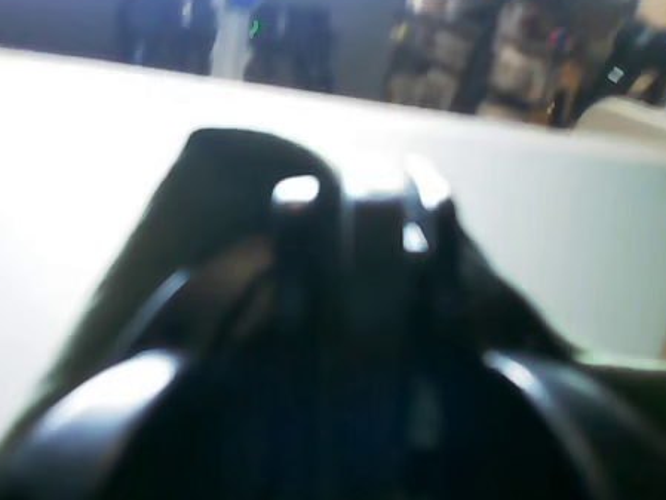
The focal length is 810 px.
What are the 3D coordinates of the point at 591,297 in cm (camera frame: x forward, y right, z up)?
(77.7, 25.1, -4.7)

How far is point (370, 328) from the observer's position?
0.335ft

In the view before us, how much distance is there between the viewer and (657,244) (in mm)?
780

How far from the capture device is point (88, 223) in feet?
2.041

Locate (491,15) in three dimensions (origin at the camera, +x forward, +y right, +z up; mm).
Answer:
(3869, 764, 1122)

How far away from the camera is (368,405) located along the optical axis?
102mm

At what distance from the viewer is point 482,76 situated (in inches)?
153.68

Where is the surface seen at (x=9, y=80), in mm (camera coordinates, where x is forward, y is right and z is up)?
(574, -228, 119)

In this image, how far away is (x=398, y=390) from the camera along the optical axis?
0.102 meters

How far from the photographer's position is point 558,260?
2.477 feet

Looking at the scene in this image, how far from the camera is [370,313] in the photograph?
102 mm

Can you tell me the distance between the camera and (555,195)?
73.3 centimetres
